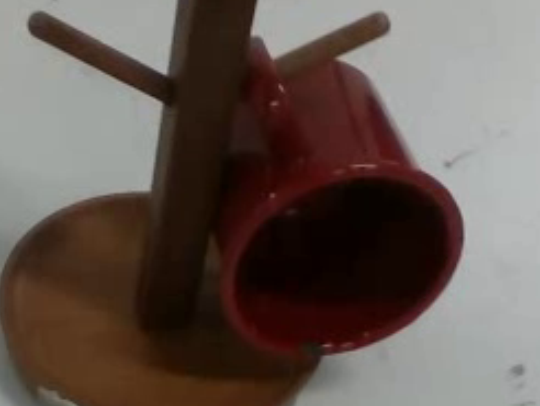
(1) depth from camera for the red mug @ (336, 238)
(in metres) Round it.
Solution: 0.59 metres.
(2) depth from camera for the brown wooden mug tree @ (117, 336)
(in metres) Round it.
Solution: 0.59 metres.
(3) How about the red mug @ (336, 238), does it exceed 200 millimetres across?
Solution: No.
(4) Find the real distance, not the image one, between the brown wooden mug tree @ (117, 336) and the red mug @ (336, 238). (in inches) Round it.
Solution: 4 inches.
